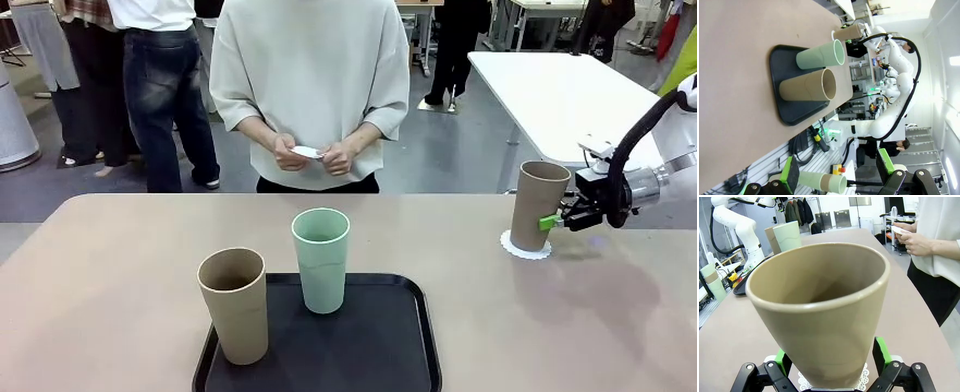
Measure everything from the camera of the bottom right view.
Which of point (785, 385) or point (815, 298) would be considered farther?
point (815, 298)

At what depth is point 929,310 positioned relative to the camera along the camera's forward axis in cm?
24.3

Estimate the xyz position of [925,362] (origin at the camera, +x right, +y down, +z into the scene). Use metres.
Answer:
(0.138, 0.090, 0.167)

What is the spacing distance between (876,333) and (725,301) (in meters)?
0.47

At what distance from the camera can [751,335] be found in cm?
27.0

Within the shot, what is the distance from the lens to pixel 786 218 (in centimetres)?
356.4

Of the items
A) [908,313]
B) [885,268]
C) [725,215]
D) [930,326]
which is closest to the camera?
[885,268]

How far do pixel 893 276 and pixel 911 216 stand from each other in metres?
3.00

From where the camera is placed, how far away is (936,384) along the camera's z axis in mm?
135

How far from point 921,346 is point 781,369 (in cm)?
20.2

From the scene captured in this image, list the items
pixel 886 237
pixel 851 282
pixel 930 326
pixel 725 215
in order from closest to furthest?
pixel 851 282, pixel 930 326, pixel 725 215, pixel 886 237

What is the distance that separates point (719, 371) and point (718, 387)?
0.04m

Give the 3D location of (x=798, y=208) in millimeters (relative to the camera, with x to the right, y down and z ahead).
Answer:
(-841, -2460, 3361)

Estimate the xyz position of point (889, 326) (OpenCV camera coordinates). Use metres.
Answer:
(0.102, 0.046, 0.236)

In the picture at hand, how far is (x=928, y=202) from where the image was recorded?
367mm

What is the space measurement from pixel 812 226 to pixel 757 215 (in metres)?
1.68

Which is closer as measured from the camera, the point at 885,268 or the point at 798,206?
the point at 885,268

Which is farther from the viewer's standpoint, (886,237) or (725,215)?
(886,237)

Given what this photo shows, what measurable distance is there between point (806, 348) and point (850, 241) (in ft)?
2.22

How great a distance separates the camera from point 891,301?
28.7cm

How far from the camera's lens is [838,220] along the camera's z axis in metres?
3.78

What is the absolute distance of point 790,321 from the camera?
0.06 metres

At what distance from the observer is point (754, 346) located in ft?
0.81
